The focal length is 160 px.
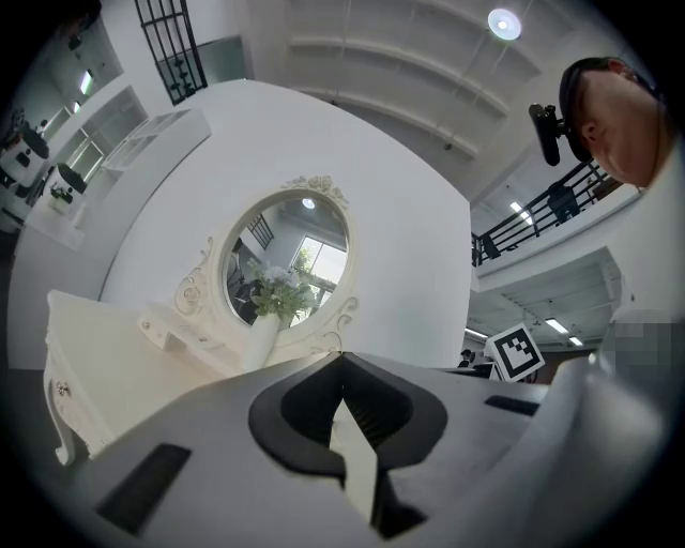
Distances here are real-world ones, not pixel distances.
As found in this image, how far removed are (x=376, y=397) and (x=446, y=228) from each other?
3.042 feet

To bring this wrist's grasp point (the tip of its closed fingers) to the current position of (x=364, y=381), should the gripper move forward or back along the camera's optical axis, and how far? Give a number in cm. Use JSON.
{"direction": "back", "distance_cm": 2.7}

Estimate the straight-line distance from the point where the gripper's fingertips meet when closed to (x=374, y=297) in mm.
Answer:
495

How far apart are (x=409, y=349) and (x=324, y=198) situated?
0.69 meters

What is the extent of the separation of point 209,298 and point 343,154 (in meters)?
0.97

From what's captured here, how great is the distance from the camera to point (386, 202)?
736 mm

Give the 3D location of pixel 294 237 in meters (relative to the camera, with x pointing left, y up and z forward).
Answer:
(0.181, 0.148, 0.618)

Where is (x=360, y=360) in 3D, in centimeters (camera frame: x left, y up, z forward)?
(-1.2, -5.4, 9.5)

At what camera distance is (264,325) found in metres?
0.41

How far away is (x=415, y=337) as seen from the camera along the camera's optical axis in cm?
56.9

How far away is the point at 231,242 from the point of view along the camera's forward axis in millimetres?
566

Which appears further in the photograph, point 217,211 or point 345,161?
point 345,161

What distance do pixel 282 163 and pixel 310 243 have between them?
52.4 cm

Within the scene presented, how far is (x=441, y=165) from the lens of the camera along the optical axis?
3959 millimetres

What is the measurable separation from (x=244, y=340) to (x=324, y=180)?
69.9cm

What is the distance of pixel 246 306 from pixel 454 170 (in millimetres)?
6067

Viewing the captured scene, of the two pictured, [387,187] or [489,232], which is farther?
[489,232]

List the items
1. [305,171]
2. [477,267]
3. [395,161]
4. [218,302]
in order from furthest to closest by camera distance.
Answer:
[477,267] > [395,161] > [305,171] > [218,302]

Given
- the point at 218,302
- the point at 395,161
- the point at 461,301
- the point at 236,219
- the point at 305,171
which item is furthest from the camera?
the point at 395,161

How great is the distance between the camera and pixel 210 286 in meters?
0.49

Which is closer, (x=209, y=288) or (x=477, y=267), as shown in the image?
(x=209, y=288)

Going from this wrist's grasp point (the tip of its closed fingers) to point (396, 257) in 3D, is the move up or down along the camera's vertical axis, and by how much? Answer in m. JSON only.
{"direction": "up", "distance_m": 0.125}

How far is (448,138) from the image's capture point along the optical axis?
3.17 metres

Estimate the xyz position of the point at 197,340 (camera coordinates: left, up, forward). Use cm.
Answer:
(44.5, -20.6, 38.7)

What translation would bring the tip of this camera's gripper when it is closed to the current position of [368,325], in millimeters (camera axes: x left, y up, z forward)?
(-90, -129, 448)

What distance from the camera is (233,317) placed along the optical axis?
49.2 cm

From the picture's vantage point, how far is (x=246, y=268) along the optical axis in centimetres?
55.8
